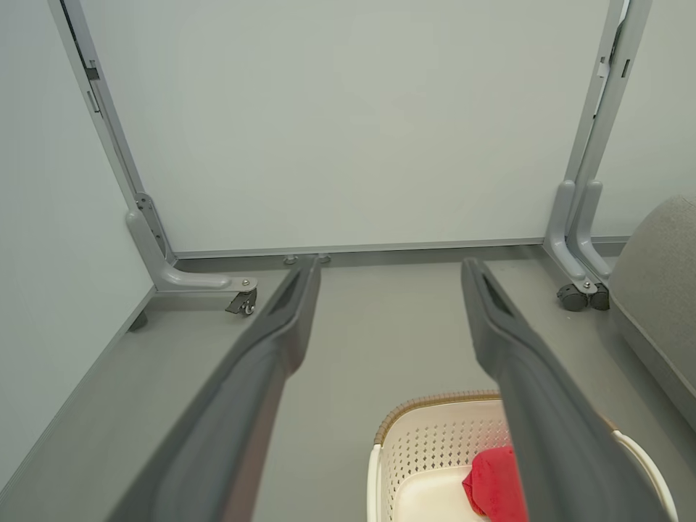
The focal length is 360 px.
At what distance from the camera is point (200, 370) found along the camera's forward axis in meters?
0.717

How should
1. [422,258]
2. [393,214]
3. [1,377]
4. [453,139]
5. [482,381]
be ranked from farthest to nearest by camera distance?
[422,258] → [393,214] → [453,139] → [482,381] → [1,377]

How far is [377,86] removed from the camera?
0.681 metres

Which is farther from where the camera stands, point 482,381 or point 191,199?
point 191,199

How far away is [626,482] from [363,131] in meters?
0.747

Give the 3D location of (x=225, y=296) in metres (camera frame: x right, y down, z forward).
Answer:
(-0.266, 0.078, 0.809)

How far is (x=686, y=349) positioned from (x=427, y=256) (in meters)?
0.589

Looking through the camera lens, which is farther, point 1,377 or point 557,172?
point 557,172

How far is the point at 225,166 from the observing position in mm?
779

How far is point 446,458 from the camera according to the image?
1.663 ft

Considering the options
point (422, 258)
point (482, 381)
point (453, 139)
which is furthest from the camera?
point (422, 258)

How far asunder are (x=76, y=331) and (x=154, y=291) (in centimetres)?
20.9

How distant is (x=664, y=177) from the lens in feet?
2.535

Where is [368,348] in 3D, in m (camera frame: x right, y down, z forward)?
(0.044, 0.177, 0.728)

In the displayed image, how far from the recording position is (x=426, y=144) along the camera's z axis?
0.745 m

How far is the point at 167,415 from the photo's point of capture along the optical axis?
64.6 cm

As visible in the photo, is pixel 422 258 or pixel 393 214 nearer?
pixel 393 214

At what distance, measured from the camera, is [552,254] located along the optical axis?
83.0 centimetres

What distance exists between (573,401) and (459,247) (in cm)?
87.1

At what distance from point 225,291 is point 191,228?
0.620 feet

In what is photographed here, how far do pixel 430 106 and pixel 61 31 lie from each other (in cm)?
62.6

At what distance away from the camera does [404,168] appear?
0.777m

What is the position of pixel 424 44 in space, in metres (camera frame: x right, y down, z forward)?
(0.143, -0.407, 0.637)
